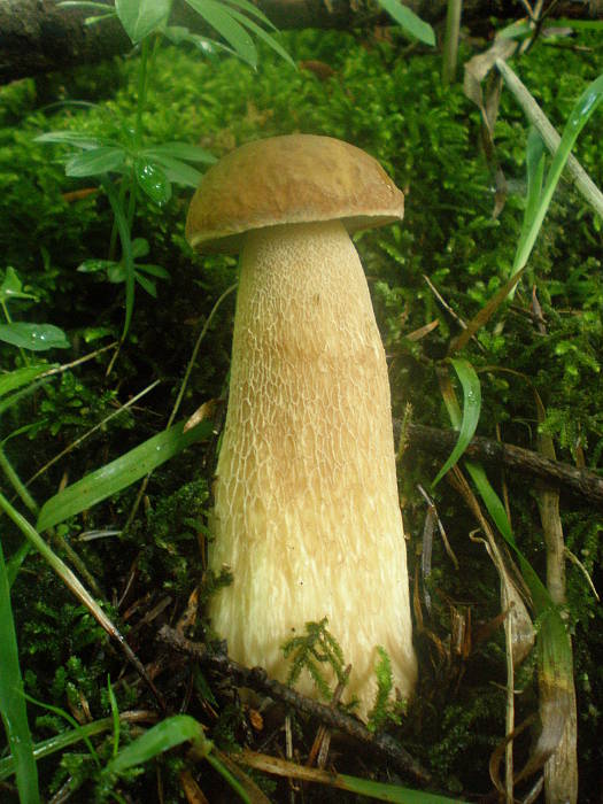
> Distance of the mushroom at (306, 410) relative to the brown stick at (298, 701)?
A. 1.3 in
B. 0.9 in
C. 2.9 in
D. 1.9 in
C.
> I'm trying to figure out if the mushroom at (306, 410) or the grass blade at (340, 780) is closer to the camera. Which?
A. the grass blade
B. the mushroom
A.
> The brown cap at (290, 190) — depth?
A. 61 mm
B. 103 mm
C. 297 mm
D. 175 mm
D.
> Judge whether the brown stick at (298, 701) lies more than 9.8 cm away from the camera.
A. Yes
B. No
A.
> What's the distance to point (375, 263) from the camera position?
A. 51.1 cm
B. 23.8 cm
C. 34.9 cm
B.
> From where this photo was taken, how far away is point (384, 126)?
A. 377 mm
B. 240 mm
B.
